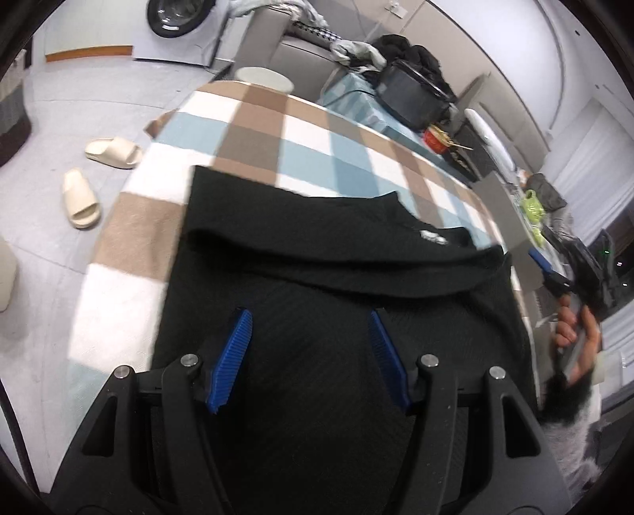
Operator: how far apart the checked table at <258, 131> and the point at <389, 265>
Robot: 0.220 m
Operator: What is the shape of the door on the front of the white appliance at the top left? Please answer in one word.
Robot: Round
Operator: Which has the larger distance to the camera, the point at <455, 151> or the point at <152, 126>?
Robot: the point at <455, 151>
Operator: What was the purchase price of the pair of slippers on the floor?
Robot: The photo does not show what the slippers cost, so I cannot tell.
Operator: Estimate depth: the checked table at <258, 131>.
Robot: 0.271 m
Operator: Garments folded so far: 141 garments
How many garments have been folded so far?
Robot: So far, 141 garments have been folded.
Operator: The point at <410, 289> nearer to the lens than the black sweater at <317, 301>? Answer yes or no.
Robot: no
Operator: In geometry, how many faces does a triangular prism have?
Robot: Five faces
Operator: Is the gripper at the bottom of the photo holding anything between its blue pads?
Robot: No, the gripper's blue pads are apart and nothing is held between them.
